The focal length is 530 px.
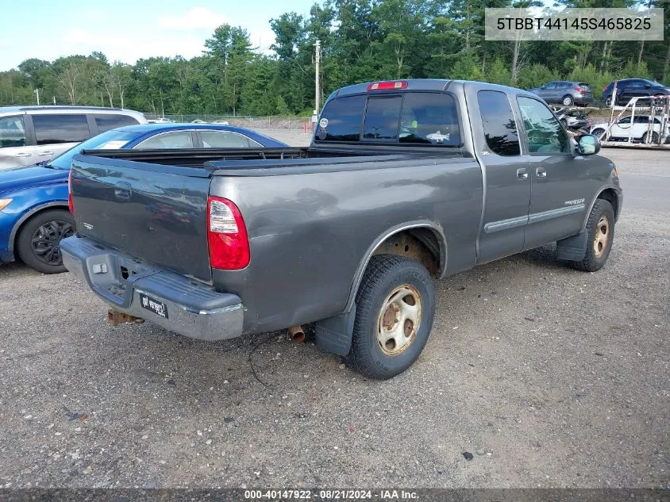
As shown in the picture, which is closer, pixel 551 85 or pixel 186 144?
pixel 186 144

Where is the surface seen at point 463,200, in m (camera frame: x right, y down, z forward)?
(0.92, -0.36, 3.76)

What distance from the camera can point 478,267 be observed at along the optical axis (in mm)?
6034

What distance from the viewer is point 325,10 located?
2911 inches

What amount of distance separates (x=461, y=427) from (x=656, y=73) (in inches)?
2437

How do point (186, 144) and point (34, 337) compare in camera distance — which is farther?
point (186, 144)

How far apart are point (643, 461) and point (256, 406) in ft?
7.08

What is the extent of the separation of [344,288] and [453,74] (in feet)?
196

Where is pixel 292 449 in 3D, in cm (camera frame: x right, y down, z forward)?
(-23, 107, 284)

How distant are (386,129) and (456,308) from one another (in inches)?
68.9

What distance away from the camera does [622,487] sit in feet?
8.39

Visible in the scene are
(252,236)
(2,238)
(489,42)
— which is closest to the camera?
(252,236)

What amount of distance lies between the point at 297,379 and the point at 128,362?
4.12ft

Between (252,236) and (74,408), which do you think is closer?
(252,236)

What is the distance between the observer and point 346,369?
12.2 ft

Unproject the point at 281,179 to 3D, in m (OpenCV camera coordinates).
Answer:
(-0.27, -0.36, 2.67)

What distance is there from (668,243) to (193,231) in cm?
707

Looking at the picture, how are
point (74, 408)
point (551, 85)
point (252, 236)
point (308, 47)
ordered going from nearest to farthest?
1. point (252, 236)
2. point (74, 408)
3. point (551, 85)
4. point (308, 47)

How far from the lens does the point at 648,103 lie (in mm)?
27393

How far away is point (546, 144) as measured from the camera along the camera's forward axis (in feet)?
15.8

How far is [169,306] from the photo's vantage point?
107 inches

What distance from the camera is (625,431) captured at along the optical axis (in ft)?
9.81

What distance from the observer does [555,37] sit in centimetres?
5470
